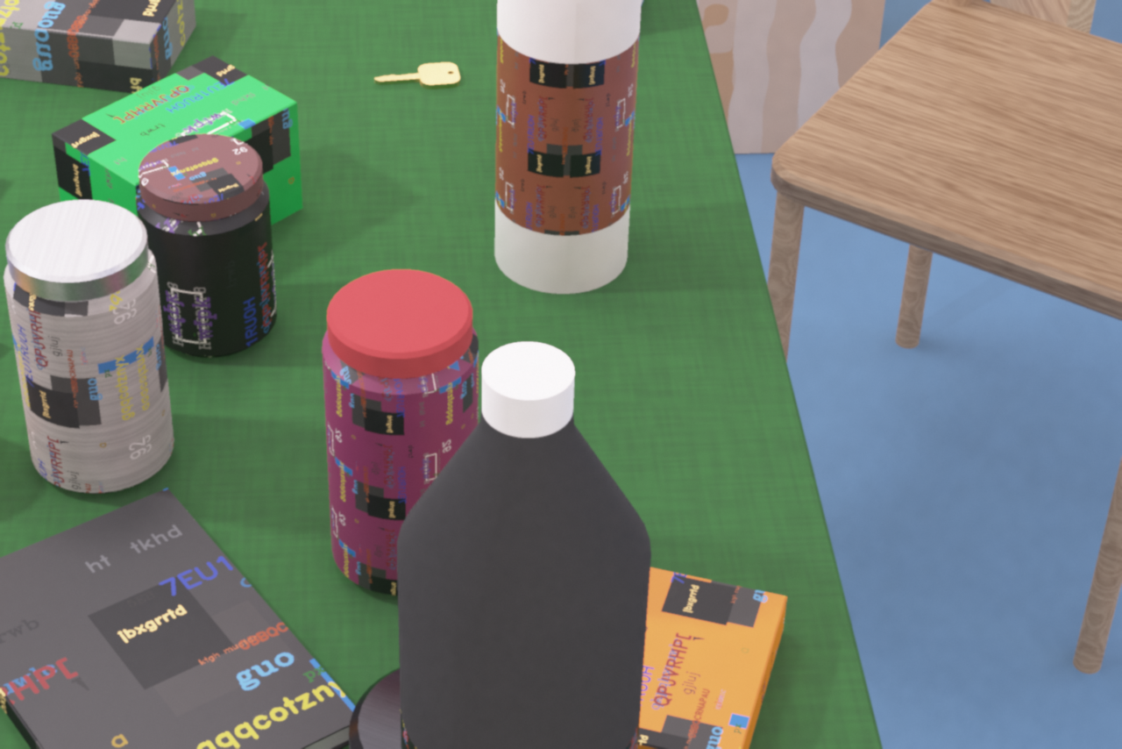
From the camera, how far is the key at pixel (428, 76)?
~1.469 m
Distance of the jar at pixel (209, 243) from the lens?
~1.194 m
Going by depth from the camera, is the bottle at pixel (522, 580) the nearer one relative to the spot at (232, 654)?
yes
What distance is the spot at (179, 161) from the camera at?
~1.206 m
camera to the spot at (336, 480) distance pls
~1.079 m
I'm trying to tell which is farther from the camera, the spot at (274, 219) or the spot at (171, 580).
the spot at (274, 219)
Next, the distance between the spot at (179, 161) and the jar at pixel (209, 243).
~0.048 m
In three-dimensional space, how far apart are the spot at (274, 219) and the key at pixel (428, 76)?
~0.179 m
